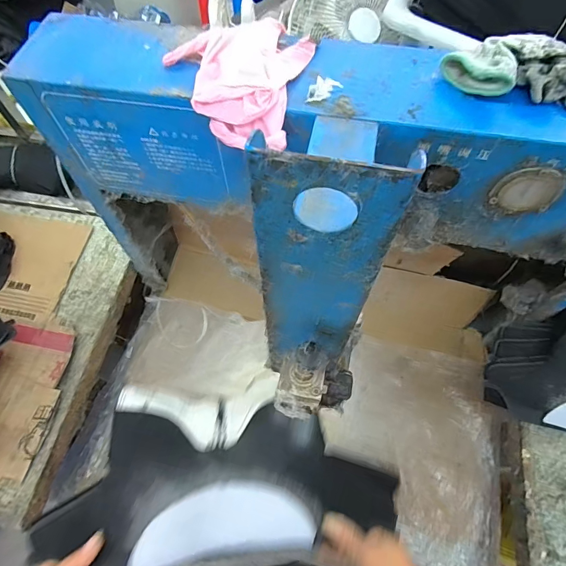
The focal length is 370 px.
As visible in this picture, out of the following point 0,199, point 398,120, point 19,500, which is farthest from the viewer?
point 0,199

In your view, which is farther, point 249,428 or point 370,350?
point 370,350

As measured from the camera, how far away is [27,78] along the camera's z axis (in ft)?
1.207

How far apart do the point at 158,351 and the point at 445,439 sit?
527 millimetres

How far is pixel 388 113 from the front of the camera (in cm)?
33.5

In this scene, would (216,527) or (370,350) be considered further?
(370,350)

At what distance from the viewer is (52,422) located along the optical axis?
0.540 m

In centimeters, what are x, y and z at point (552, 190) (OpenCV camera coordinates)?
(24.7, -8.4, 35.2)

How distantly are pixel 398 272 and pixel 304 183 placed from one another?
569 millimetres

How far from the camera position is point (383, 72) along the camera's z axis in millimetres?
363

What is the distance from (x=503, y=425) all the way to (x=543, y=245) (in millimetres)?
363

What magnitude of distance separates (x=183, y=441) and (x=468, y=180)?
0.415m

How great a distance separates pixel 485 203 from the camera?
0.380 meters

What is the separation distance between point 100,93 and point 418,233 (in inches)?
13.34

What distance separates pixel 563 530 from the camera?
501mm

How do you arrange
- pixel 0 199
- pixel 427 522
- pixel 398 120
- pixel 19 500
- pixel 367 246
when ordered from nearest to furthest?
pixel 367 246 < pixel 398 120 < pixel 19 500 < pixel 427 522 < pixel 0 199

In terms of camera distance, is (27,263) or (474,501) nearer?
(474,501)

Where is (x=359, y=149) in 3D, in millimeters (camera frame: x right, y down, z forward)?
(63, -110, 316)

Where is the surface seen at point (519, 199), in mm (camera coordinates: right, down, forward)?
(227, -80, 368)

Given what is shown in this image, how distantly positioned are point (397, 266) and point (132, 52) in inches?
18.09

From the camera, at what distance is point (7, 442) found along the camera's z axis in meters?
0.530

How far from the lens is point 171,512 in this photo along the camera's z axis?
0.377 metres

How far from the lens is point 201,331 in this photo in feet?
2.203
